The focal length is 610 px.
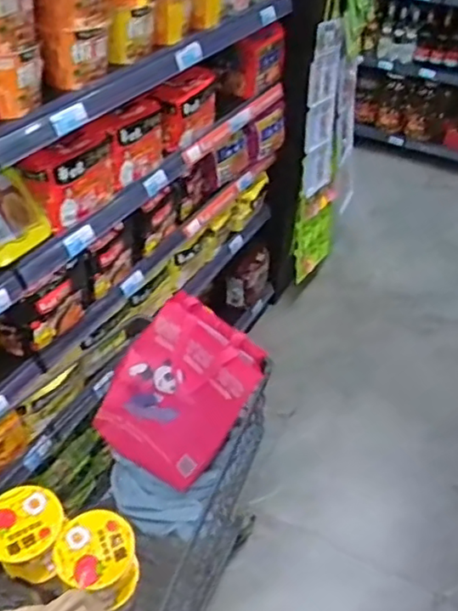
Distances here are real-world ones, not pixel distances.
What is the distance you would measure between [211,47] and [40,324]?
77.2 centimetres

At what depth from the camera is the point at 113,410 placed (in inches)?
51.37

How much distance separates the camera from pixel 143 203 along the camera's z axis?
1.50 meters

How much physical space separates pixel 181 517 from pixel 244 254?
4.008 feet

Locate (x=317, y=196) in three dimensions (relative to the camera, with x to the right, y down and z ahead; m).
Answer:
(0.347, -0.425, 2.392)

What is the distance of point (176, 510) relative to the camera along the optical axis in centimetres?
130.2

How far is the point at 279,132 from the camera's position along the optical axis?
2046 mm

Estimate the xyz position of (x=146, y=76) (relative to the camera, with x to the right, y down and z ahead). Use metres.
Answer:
(-0.177, -0.492, 1.345)

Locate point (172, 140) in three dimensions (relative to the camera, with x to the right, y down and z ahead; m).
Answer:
(-0.139, -0.406, 1.529)

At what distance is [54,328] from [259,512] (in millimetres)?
918

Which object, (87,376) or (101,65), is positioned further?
(87,376)

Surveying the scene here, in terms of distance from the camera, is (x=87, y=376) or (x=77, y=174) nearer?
(x=77, y=174)

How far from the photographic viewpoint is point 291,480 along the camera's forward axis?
6.520 ft

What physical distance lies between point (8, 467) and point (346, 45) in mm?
1646

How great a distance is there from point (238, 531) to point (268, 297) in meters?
1.06

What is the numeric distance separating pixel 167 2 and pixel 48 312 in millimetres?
703

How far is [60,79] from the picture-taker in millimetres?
1153

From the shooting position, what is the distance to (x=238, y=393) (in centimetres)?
120.2

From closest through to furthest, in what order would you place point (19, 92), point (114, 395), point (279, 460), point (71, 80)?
point (19, 92)
point (71, 80)
point (114, 395)
point (279, 460)

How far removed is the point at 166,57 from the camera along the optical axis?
1.37m

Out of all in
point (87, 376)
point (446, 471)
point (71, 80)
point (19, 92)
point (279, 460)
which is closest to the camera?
point (19, 92)

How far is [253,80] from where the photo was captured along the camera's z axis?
1.79m
